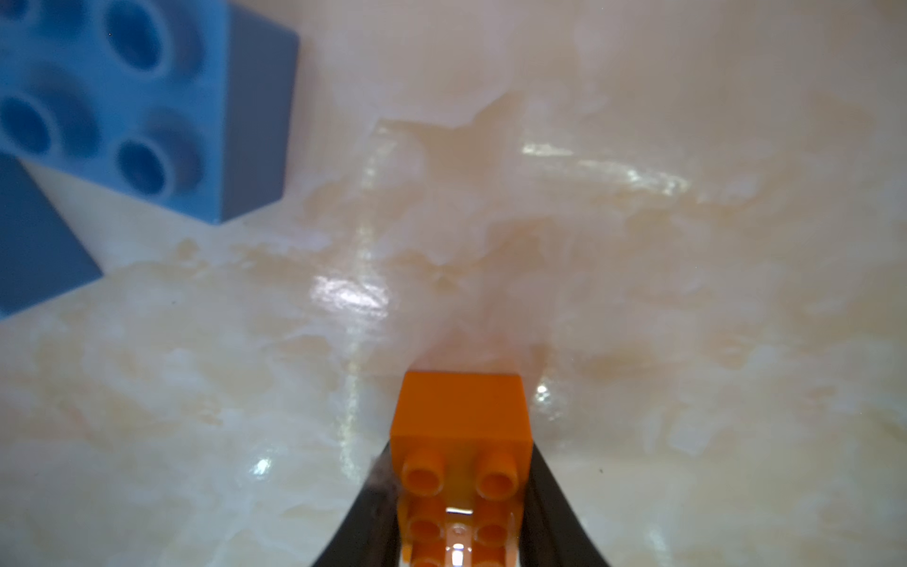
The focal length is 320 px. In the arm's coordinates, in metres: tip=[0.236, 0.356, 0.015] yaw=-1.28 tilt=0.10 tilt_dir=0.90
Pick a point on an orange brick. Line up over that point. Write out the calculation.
Orange brick: at (461, 417)
Going straight down, the gripper lands at: (453, 460)
Offset right in the picture: about 0.002 m
Offset up in the picture: about 0.028 m
Picture right, in the arm's axes = (cos(yaw), sin(yaw)) = (cos(-1.28), sin(-1.28)) = (0.287, -0.958)
Picture up, in the arm's axes = (-sin(yaw), cos(yaw)) = (0.958, 0.287)
Move = offset right * picture right + offset up * picture up = 0.002 * (0.287, -0.958) + 0.028 * (0.958, 0.287) = (0.027, 0.006) m
Goal = tip + move = (0.236, 0.356) + (0.027, 0.006) = (0.263, 0.362) m
Distance to move = sqrt(0.027^2 + 0.006^2) = 0.028 m
Already lined up (within 0.02 m)? 0.028 >= 0.02, so no
